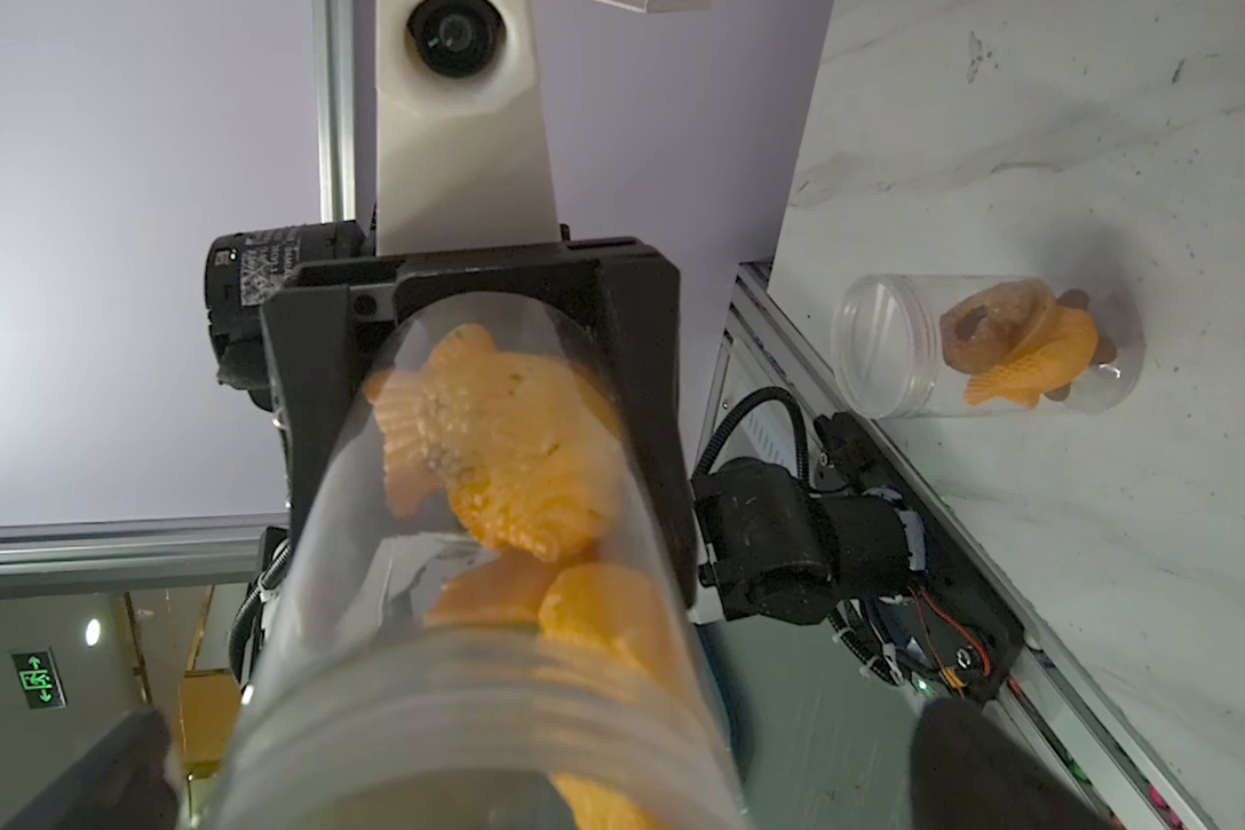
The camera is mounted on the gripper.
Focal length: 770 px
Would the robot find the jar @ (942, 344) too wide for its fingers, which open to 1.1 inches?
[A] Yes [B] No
A
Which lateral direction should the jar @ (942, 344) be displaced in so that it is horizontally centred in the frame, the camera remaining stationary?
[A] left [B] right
A
